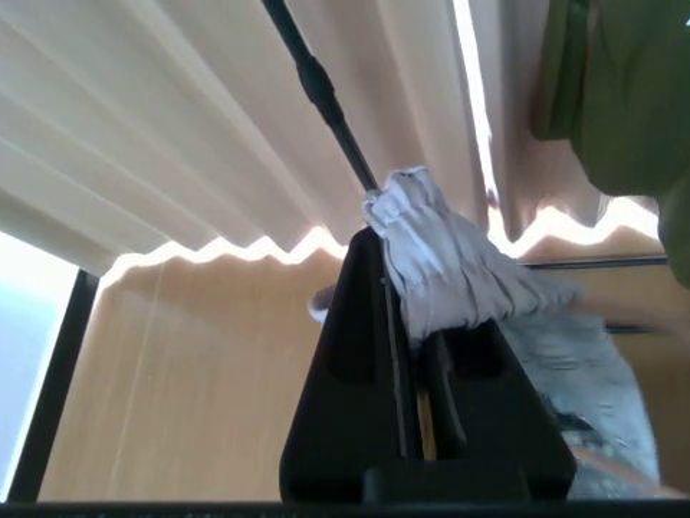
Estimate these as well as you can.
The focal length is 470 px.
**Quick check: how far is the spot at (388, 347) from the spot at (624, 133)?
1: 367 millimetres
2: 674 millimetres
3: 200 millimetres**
2

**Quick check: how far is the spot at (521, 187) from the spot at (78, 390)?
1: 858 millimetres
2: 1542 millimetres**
2

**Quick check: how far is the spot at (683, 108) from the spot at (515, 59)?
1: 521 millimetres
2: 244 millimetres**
2

